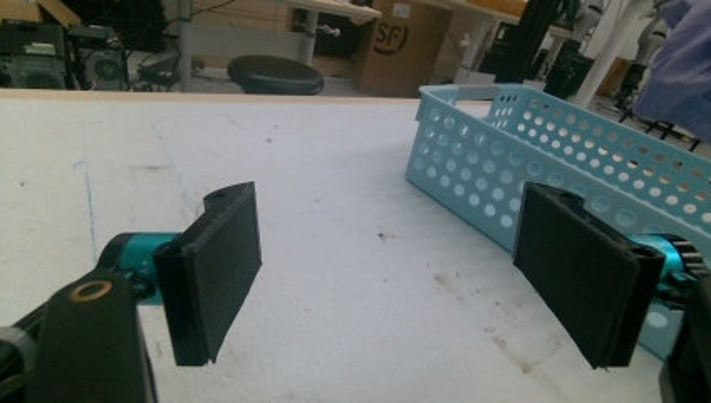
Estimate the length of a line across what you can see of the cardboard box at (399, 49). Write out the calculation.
Actual size: about 55.4 cm
Edge pixels: (361, 39), (435, 59)
Apparent size = sqrt((435 - 361)^2 + (59 - 39)^2) = 77 px
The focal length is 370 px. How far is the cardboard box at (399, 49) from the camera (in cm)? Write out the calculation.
Depth = focal length * actual size / apparent size = 370 * 55.4 / 77 = 266.2 cm
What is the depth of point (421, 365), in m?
0.184
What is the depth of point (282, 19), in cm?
208.5
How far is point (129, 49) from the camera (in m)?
2.309
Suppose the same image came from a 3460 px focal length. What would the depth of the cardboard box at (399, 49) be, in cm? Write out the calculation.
Depth = focal length * actual size / apparent size = 3460 * 55.4 / 77 = 2489.4 cm
